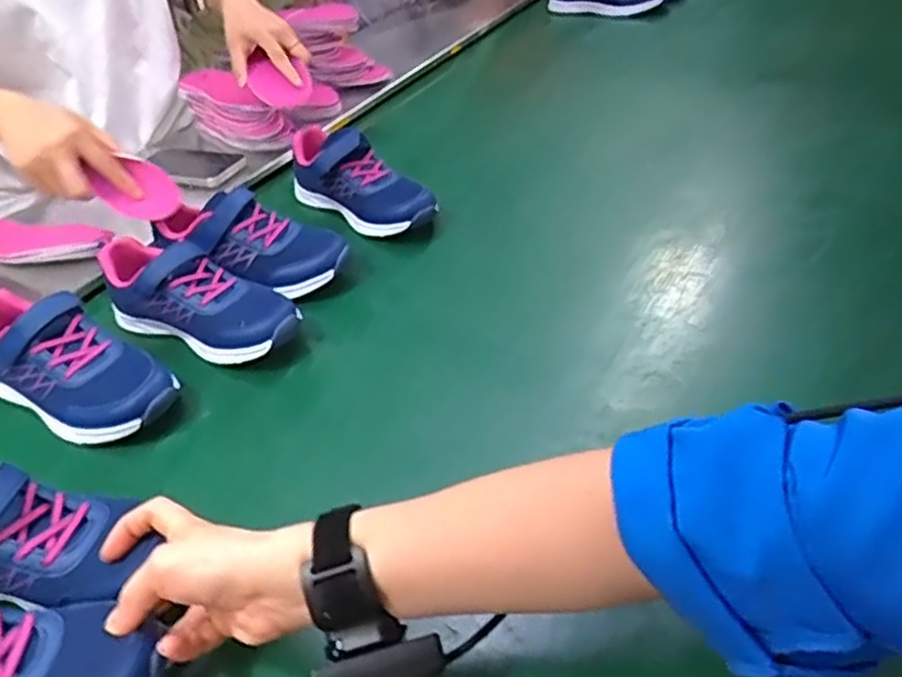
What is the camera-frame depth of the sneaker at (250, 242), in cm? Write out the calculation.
Edge pixels: (175, 212), (334, 277)
Real span across the line of sight ≈ 17.8 cm
Apparent span = √((334 - 175)² + (277 - 212)²) = 172 px
Focal length ≈ 730 px
Distance from the camera = focal length × real span / apparent span = 730 × 17.8 / 172 = 75.5 cm
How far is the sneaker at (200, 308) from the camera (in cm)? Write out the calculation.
Edge pixels: (98, 254), (296, 331)
Real span across the line of sight ≈ 20.1 cm
Apparent span = √((296 - 98)² + (331 - 254)²) = 212 px
Distance from the camera = focal length × real span / apparent span = 730 × 20.1 / 212 = 69.2 cm
